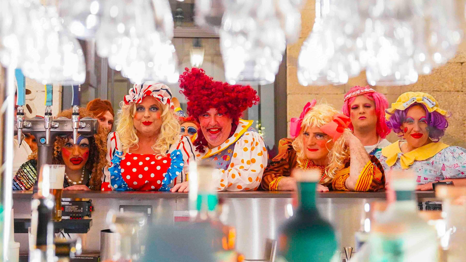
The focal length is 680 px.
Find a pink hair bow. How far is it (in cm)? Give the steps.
Pixel: (299, 120)
Opposite edges: (290, 135), (313, 99)
Size in pixels = √((313 − 290)² + (135 − 99)²) = 43 px
True size ≈ 21.2 cm
Distance from the camera = focal length × true size / size in pixels = 680 × 21.2 / 43 = 335.3 cm
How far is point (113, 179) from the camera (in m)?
3.346
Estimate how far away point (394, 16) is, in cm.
205.7
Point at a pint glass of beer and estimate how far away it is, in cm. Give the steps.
Pixel: (56, 188)
Opposite edges: (56, 164), (57, 220)
Size in pixels = √((57 − 56)² + (220 − 164)²) = 56 px
True size ≈ 17.7 cm
Distance from the camera = focal length × true size / size in pixels = 680 × 17.7 / 56 = 214.9 cm
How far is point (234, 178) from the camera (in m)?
3.218
